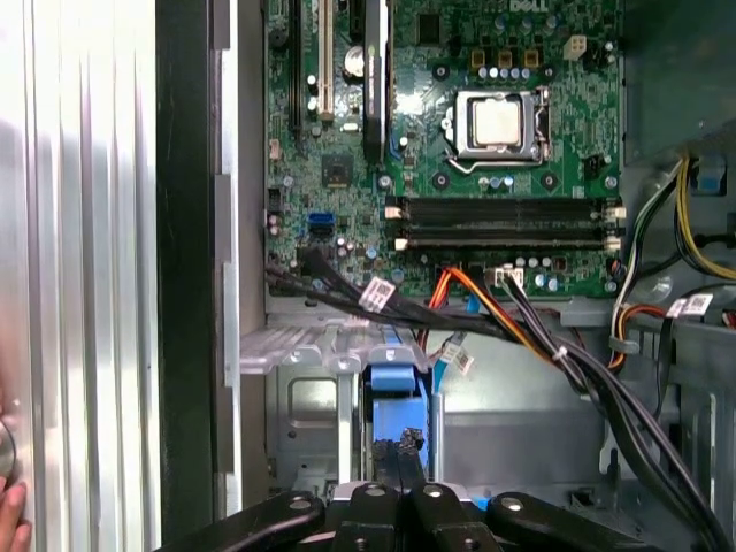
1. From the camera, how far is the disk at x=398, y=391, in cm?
I'd estimate 17.8 centimeters.
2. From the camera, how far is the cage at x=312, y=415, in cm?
I'd estimate 32.9 centimeters.
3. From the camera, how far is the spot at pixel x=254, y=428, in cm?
I'd estimate 29.0 centimeters.
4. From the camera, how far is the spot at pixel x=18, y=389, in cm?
I'd estimate 33.2 centimeters.
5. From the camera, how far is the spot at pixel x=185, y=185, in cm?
I'd estimate 15.5 centimeters.
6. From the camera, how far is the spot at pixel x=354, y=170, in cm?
I'd estimate 31.3 centimeters.
